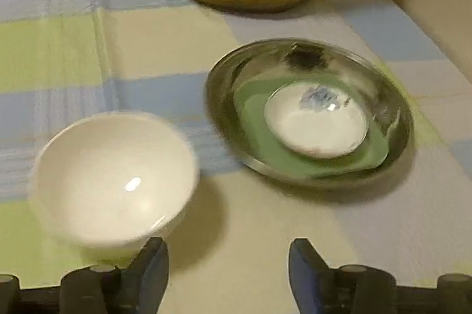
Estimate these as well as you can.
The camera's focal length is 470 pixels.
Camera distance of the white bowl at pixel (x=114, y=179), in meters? Approx. 0.376 meters
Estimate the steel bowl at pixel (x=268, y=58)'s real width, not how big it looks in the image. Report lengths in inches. Approx. 8.2 inches
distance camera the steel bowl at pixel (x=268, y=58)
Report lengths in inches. Approx. 20.0 inches
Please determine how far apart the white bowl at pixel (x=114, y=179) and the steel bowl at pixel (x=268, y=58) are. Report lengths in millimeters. Approx. 224 millimeters
